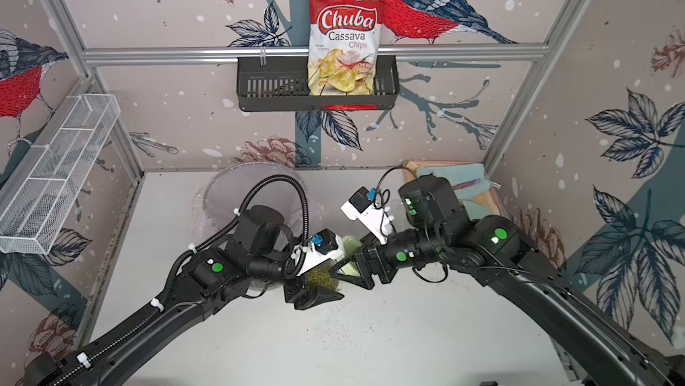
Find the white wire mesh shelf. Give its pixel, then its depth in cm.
(86, 124), 92.9 cm
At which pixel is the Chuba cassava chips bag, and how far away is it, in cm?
(344, 25), 86.0 cm
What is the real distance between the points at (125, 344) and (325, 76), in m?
0.733
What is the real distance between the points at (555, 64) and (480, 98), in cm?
19.3
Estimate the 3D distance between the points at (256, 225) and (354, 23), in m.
0.584
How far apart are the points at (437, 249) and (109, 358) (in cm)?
44.9
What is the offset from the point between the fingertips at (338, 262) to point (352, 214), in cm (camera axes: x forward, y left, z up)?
-5.8, -1.6, 8.8
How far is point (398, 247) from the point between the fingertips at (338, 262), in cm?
12.7
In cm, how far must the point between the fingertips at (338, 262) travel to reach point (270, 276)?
13.1
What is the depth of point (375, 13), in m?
0.863
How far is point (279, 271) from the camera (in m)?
0.606
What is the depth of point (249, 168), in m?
0.888
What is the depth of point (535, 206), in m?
1.048
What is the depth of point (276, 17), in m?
0.927
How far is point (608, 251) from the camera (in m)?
0.805
